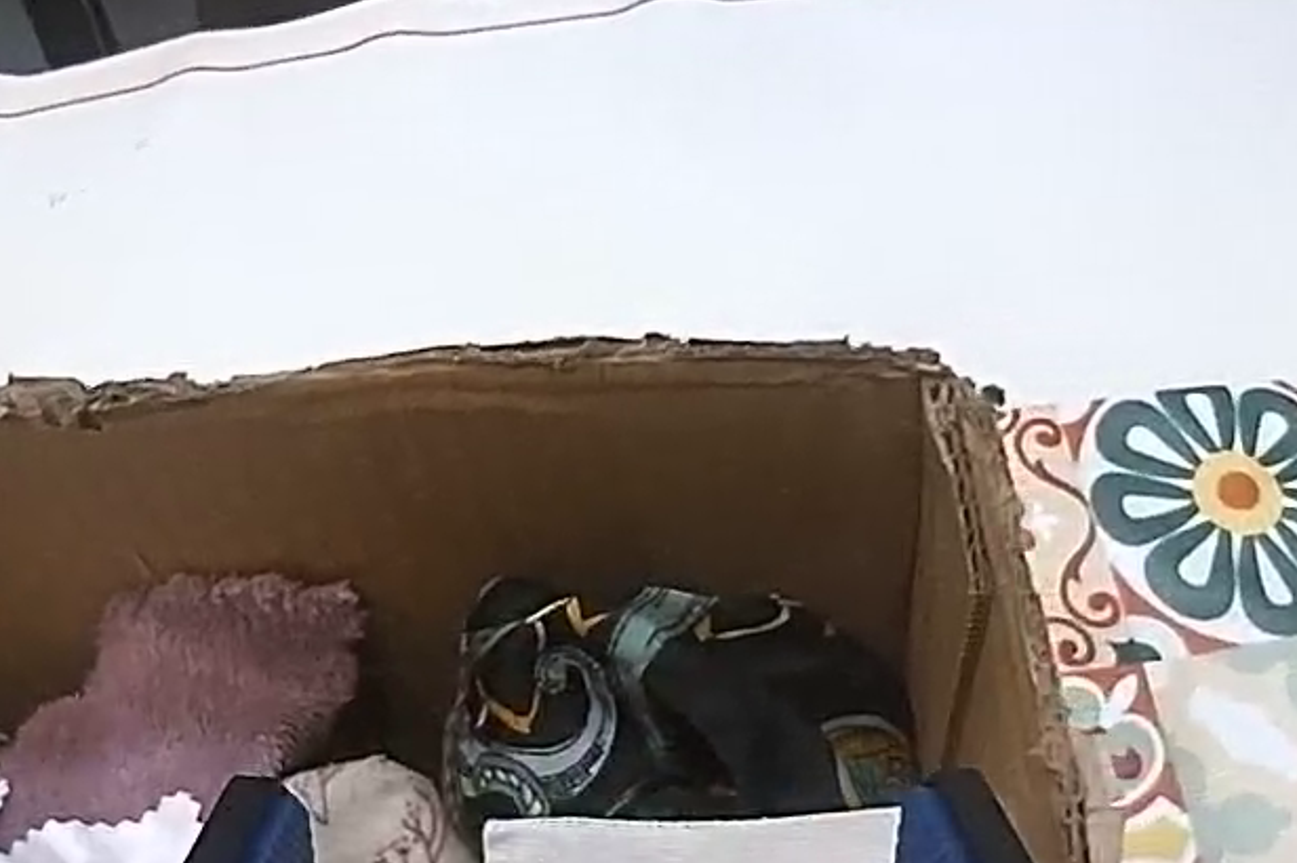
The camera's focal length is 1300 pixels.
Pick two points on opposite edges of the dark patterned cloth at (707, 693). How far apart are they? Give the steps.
Actual span ≈ 7.7 cm
Edge pixels: (456, 708), (899, 682)
Span in pixels = √((899 - 456)² + (708 - 682)²) = 444 px
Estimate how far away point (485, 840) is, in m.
0.20
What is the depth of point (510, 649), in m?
0.21
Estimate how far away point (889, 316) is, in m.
0.41
